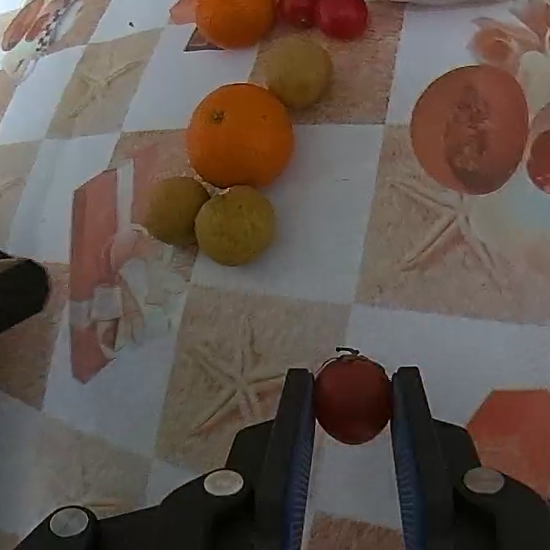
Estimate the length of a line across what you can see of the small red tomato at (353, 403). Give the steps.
Real size ≈ 2.3 cm
Opposite edges: (353, 350), (353, 445)
Size in the image = 445 − 350 = 95 px
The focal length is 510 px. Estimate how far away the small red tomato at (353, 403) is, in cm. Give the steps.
Depth = focal length × real size / size in the image = 510 × 2.3 / 95 = 12.3 cm
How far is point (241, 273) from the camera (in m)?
0.177
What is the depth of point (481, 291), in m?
0.152
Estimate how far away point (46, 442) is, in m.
0.180
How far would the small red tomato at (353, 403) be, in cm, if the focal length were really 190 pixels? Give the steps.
Depth = focal length × real size / size in the image = 190 × 2.3 / 95 = 4.6 cm
